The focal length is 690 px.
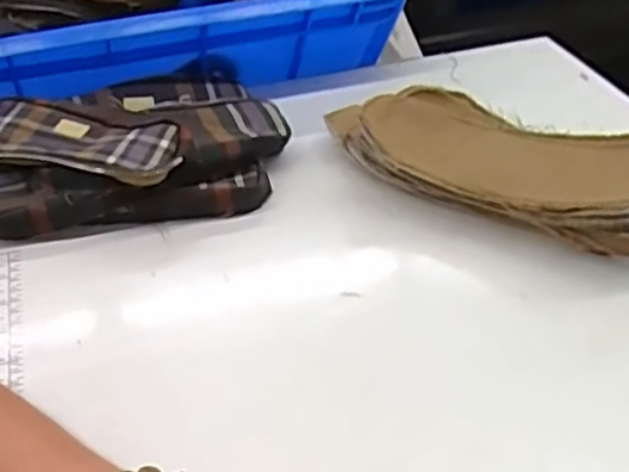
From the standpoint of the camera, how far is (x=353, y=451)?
466 mm

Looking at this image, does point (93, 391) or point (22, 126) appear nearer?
point (93, 391)

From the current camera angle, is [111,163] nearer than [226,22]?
Yes

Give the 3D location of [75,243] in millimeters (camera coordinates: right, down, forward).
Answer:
(-165, 5, 456)

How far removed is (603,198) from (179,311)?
0.262m

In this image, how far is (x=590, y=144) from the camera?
0.494 m

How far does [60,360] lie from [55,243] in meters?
0.083

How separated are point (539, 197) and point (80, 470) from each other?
1.057ft

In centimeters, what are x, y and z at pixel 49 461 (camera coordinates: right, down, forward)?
(-10.8, 9.2, 26.1)

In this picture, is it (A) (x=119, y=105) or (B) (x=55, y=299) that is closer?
(B) (x=55, y=299)

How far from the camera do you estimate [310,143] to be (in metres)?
0.556

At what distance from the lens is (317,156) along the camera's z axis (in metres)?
0.537

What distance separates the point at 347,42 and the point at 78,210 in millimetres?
302

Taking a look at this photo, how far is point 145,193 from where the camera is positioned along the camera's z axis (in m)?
0.463

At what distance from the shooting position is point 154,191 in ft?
1.524

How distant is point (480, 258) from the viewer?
470 mm

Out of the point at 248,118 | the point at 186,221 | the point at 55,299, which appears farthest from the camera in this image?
the point at 248,118

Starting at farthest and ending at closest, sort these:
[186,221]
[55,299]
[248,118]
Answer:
[248,118]
[186,221]
[55,299]

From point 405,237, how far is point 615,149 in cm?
13.5

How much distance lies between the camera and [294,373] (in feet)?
1.518

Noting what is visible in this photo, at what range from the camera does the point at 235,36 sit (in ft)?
1.937

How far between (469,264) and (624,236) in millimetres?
84

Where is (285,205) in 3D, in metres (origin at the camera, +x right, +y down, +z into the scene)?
(-0.023, -0.021, 0.499)
